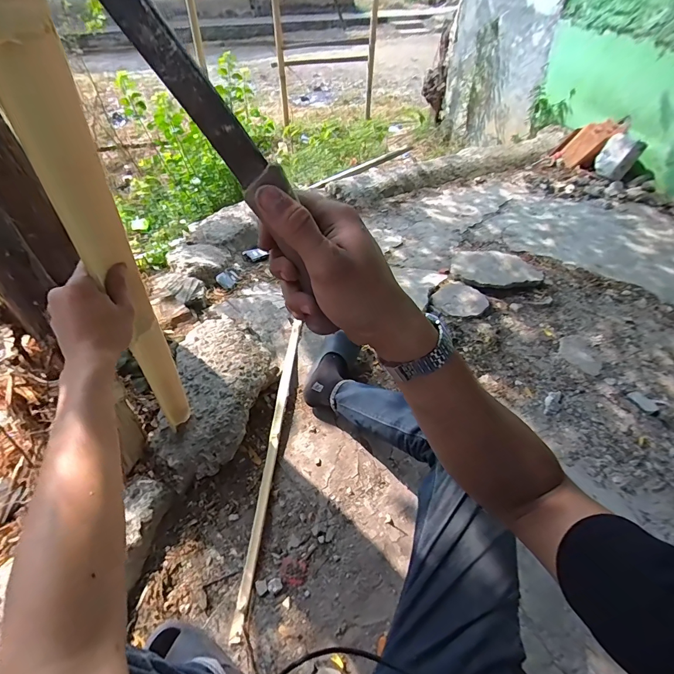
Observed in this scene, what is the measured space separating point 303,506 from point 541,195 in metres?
2.328

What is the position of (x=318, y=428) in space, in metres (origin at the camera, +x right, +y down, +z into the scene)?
(-0.053, 0.261, 1.046)

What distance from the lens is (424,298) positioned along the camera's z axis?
4.714 feet

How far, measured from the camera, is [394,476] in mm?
979

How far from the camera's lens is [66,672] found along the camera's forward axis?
236mm

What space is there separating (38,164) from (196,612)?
868 mm

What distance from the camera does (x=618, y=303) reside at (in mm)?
1490

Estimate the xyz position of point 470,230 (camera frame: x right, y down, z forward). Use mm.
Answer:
(680, -546, 1874)

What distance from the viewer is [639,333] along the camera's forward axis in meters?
1.377

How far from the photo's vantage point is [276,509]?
914 millimetres

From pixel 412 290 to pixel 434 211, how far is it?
0.758m

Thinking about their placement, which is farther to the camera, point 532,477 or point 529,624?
point 529,624

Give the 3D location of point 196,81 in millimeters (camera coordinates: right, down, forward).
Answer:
(-84, -152, 219)

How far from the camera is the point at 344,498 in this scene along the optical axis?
3.063ft

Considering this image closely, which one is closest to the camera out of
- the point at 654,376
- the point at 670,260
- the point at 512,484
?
the point at 512,484

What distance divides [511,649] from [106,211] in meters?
0.759

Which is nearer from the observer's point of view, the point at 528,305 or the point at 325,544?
the point at 325,544

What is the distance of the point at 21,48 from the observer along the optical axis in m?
0.250

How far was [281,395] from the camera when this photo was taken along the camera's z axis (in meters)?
1.078

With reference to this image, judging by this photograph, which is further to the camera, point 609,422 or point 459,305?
point 459,305

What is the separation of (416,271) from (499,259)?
35.9cm

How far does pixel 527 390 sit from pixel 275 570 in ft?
2.967

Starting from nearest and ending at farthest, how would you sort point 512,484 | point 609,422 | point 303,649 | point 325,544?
point 512,484 < point 303,649 < point 325,544 < point 609,422
